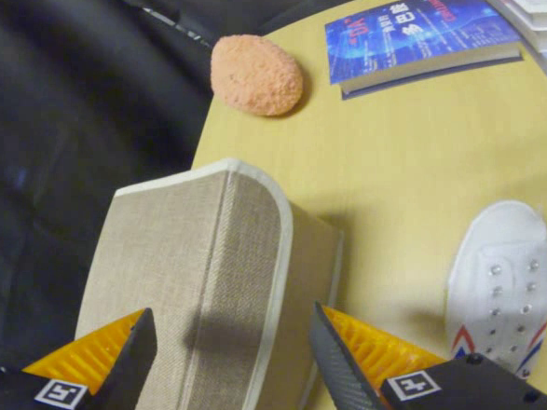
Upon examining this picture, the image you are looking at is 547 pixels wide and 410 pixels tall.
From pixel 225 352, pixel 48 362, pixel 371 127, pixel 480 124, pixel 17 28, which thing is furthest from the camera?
pixel 17 28

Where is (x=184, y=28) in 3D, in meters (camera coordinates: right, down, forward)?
(-0.217, -0.536, 0.653)

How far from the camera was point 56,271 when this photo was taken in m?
0.520

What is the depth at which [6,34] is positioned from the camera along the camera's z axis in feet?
1.222

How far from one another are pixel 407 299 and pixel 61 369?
9.55 inches

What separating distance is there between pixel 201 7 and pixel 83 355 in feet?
2.659

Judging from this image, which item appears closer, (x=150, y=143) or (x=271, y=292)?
(x=271, y=292)

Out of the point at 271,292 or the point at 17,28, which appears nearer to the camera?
the point at 271,292

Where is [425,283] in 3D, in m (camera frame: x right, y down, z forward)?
(0.125, 0.073, 0.220)

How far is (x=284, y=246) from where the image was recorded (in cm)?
18.5

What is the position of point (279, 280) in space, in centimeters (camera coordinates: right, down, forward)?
(0.4, 5.1, 17.8)

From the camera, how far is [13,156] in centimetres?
44.7

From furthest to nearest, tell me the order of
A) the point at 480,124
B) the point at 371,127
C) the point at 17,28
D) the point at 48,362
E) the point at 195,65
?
the point at 195,65 → the point at 17,28 → the point at 371,127 → the point at 480,124 → the point at 48,362

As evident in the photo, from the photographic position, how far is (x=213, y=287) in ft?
0.485

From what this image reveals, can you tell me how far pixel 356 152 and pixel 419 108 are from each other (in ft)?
0.277

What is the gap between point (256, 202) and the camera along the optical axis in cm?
17.3

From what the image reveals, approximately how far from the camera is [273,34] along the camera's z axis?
474 mm

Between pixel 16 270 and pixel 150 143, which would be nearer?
pixel 16 270

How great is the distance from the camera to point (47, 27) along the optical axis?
44.7cm

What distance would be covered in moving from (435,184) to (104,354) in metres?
0.263

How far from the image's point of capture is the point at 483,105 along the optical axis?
21.5 centimetres

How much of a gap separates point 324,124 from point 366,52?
0.111 meters

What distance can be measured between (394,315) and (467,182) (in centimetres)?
14.0
